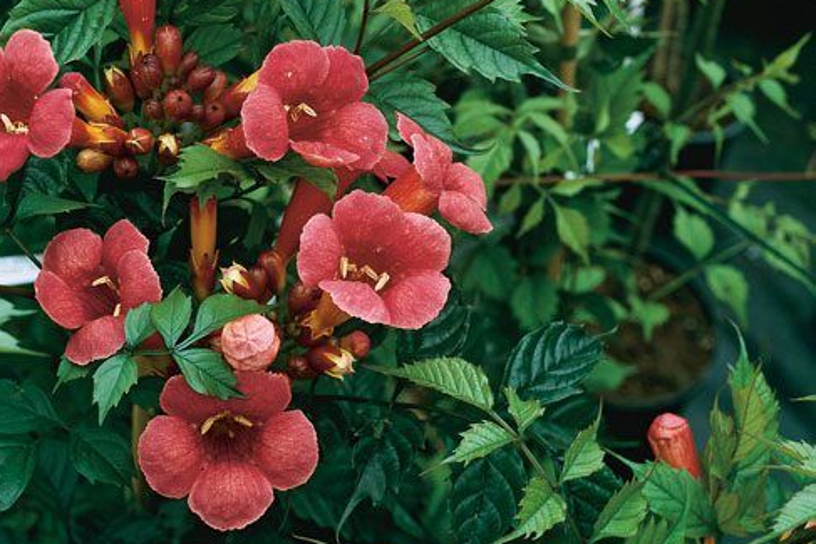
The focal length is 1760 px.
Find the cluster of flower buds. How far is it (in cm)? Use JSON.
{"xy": [149, 107], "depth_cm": 66.7}
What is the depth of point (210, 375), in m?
0.612
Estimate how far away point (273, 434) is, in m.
0.622
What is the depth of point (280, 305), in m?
0.662
